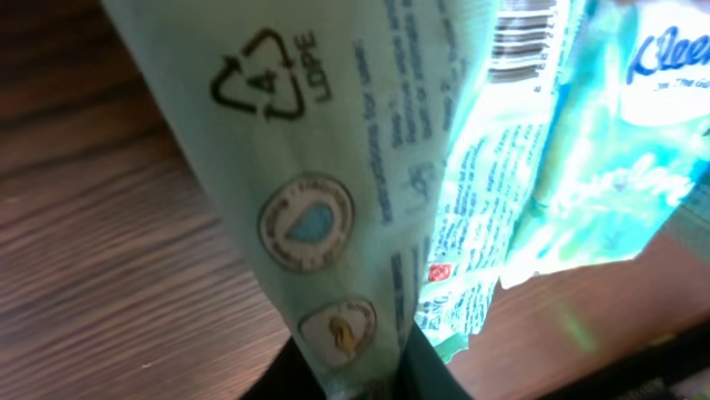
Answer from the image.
Query: If the small printed label at (306, 212) had to go to where the packet at (316, 90) is, what would the move be in the camera's left/right, up/down and forward/back directions? [centimeters]
Result: right 0.2 centimeters / up 1.6 centimeters / back 0.6 centimeters
Query: Looking at the gripper camera image, is the small printed label wider than 4 centimeters?
Result: no
